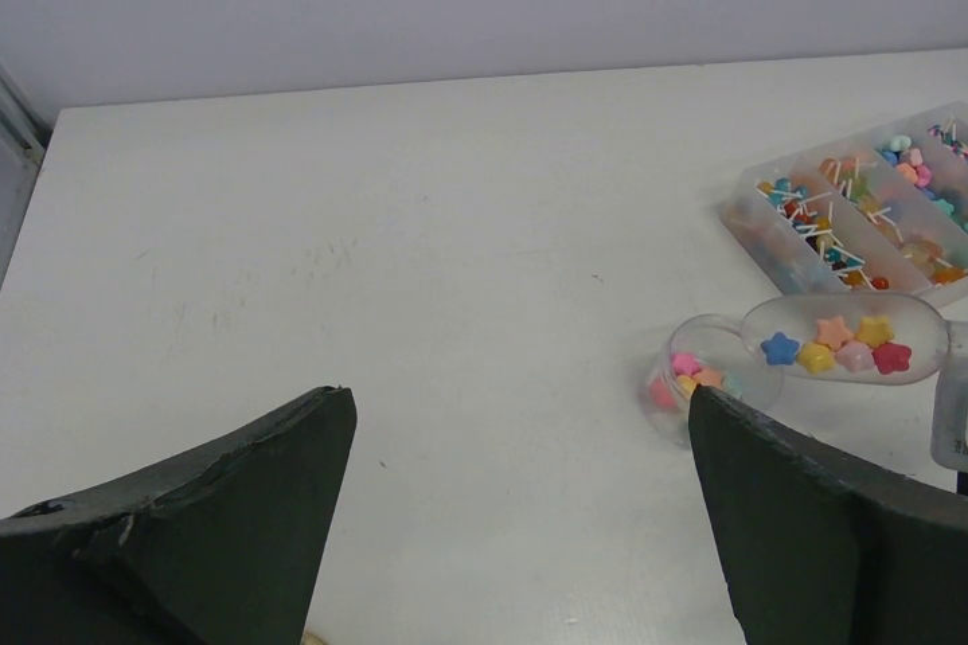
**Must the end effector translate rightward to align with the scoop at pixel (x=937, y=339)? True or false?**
true

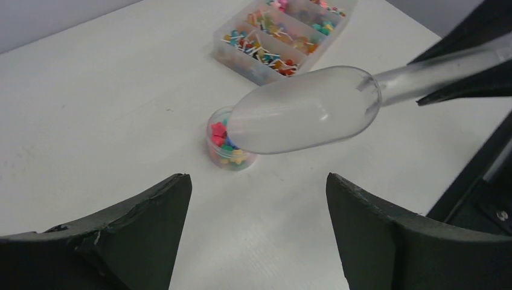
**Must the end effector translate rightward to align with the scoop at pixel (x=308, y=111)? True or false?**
true

